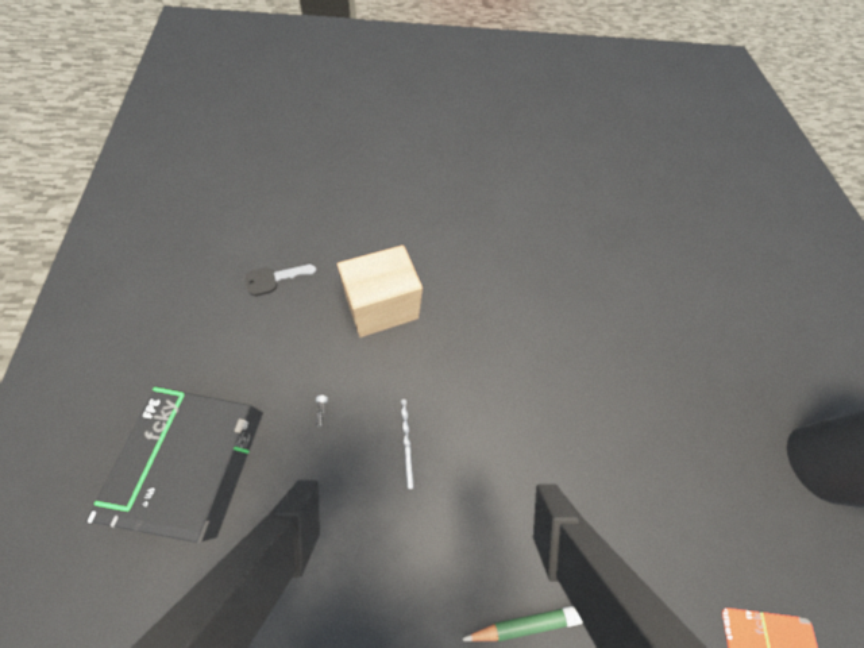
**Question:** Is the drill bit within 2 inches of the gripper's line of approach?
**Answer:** Yes.

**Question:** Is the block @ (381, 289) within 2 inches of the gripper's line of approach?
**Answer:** No.

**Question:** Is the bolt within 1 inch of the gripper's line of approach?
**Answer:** No.

